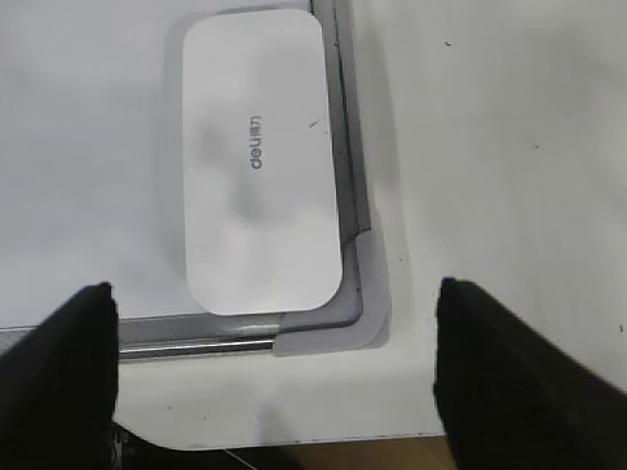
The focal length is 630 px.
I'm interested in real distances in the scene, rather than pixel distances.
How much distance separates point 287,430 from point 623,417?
0.203 m

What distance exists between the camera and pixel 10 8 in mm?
306

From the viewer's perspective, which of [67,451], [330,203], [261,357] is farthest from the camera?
[261,357]

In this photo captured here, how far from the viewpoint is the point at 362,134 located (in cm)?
29.0

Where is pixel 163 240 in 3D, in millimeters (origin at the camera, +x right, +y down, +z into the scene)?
(-66, 3, 278)

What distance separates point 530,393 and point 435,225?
7.88 inches

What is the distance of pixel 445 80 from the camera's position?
0.967ft

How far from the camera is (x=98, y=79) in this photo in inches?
11.64

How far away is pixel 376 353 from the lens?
0.271 metres

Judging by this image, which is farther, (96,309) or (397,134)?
(397,134)

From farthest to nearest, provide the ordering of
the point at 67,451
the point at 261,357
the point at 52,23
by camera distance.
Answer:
1. the point at 52,23
2. the point at 261,357
3. the point at 67,451

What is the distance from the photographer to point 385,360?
0.271m

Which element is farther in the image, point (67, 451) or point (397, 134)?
point (397, 134)

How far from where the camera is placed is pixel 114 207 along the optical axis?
0.282 m

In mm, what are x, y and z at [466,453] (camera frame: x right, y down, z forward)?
(25, 36, 109)

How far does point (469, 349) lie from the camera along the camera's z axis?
0.104 metres

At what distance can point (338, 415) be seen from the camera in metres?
0.267

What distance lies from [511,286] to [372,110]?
3.86 inches

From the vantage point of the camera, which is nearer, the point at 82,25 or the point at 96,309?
the point at 96,309

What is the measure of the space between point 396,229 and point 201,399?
111mm

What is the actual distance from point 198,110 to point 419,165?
10.2 centimetres

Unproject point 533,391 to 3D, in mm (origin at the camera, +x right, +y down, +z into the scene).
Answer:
(28, 20, 84)
